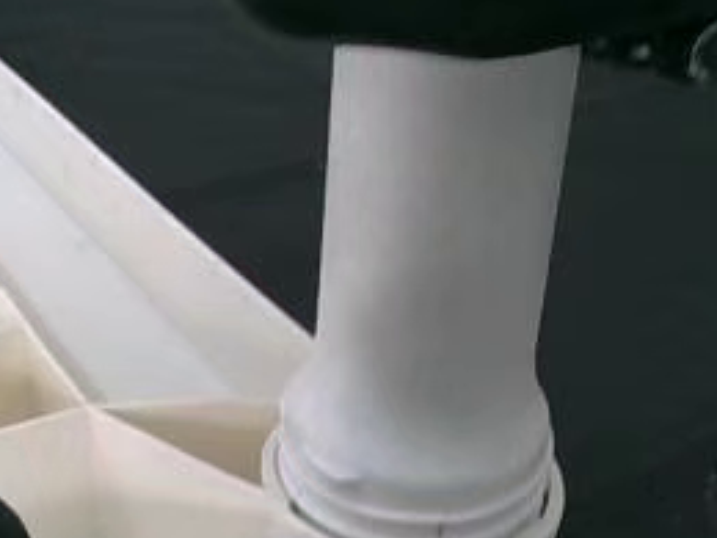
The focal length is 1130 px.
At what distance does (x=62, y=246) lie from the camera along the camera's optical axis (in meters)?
0.310

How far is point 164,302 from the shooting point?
0.282m

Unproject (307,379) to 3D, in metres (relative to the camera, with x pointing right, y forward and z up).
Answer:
(-0.009, 0.188, -0.019)

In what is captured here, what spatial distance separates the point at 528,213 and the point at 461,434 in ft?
0.120

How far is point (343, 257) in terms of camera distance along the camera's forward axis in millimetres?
172

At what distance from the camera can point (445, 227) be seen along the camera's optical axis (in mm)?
161

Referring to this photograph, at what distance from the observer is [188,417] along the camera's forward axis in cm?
21.5

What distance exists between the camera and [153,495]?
0.669 feet

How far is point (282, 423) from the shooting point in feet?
0.632

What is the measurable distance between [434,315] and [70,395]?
0.087 meters

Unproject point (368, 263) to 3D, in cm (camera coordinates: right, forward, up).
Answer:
(0.1, 16.9, 0.0)

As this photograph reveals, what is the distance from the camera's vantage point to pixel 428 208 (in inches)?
6.30

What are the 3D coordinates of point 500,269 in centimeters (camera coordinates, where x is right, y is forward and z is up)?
(2.1, 16.6, 0.0)

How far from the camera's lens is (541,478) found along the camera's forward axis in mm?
188
